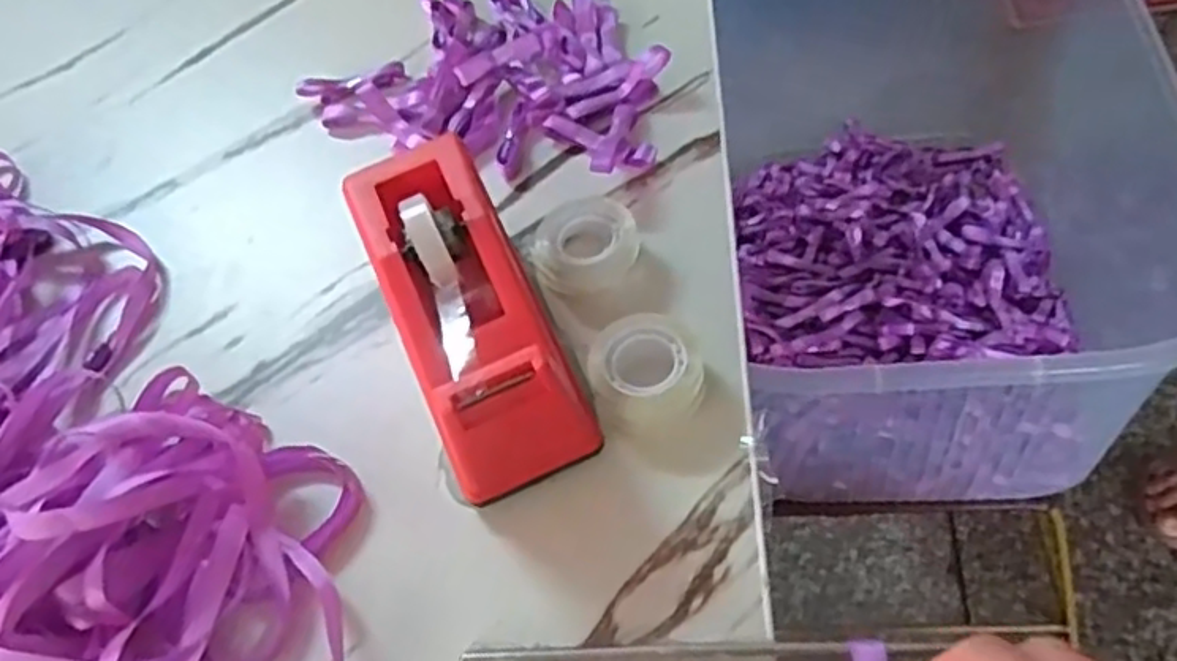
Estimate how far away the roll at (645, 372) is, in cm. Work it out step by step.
Edges: (587, 372), (704, 372)
Physical size ≈ 5.0 cm
Size in the image = 704 − 587 = 117 px
Focal length ≈ 890 px
Depth = focal length × physical size ÷ size in the image = 890 × 5.0 ÷ 117 = 38.0 cm
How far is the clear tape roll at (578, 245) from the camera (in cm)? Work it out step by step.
Edges: (531, 245), (640, 245)
Physical size ≈ 5.1 cm
Size in the image = 640 − 531 = 109 px
Depth = focal length × physical size ÷ size in the image = 890 × 5.1 ÷ 109 = 41.6 cm
